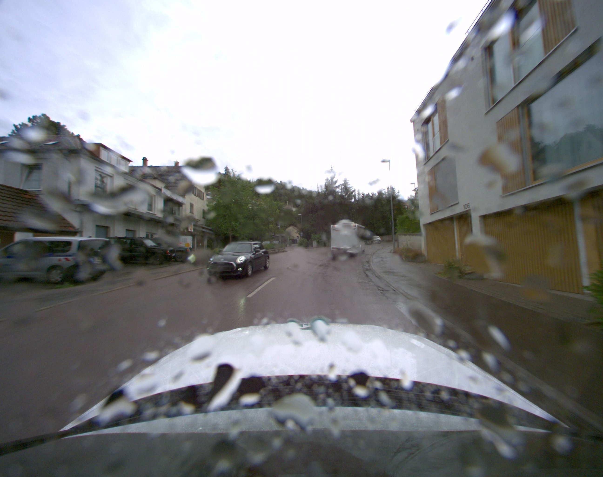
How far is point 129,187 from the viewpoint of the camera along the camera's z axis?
18370mm

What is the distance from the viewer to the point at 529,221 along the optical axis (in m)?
6.42

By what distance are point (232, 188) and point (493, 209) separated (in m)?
15.0

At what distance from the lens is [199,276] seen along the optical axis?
364 inches

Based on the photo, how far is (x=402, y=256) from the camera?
47.7 feet

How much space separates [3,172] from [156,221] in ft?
30.3

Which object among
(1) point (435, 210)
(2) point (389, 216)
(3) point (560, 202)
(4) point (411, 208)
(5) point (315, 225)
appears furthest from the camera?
(2) point (389, 216)

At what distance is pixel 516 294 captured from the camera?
5.51 m

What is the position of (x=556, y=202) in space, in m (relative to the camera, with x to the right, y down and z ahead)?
(6.31, -0.86, 5.68)

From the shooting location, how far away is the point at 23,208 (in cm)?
1199

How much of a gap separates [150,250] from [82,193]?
5546mm

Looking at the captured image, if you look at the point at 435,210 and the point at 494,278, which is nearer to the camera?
the point at 494,278

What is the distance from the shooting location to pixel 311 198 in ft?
196

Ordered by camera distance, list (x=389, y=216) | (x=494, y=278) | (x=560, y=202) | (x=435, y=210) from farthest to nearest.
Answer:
(x=389, y=216)
(x=435, y=210)
(x=494, y=278)
(x=560, y=202)

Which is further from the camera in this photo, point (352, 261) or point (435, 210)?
point (352, 261)

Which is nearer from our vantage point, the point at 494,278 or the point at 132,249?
the point at 494,278

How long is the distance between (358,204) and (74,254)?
41.4 meters

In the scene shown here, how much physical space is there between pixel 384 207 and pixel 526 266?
149ft

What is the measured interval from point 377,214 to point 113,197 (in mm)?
45267

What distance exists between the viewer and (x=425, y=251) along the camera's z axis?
13239 millimetres

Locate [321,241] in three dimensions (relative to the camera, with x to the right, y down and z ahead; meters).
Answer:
(2.37, 0.72, 34.44)

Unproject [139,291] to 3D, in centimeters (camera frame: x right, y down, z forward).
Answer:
(-486, 158, 657)

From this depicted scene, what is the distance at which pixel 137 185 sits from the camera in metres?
19.3
